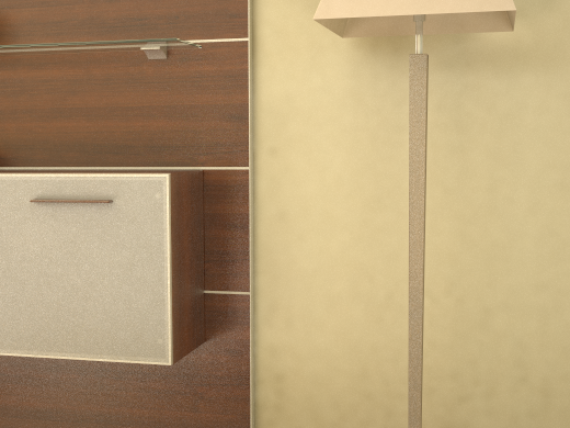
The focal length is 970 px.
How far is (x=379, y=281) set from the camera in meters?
3.10

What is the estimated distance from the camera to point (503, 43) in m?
2.97

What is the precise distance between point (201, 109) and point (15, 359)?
1103 millimetres

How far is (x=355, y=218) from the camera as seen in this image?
310 cm

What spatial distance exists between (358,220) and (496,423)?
2.48ft

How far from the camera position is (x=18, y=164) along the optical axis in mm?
3286

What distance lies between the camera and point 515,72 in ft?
9.73

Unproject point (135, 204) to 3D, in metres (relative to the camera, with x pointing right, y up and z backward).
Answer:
(-0.44, 0.03, -2.84)

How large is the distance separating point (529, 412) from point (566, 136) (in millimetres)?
841

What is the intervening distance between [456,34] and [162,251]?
3.61ft

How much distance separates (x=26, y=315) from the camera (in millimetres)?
2946

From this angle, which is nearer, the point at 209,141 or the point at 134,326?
the point at 134,326

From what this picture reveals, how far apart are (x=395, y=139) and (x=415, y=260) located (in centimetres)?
48

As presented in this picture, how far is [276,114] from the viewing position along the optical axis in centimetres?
313

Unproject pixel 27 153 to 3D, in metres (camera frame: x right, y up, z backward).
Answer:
(-0.88, 0.21, -3.28)

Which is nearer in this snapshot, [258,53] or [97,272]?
[97,272]

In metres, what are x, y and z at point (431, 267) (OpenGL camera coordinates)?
(0.45, -0.17, -3.06)

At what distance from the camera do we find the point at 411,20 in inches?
116

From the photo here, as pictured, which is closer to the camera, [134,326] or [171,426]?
[134,326]

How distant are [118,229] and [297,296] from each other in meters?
0.65

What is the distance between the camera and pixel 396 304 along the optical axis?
309 centimetres
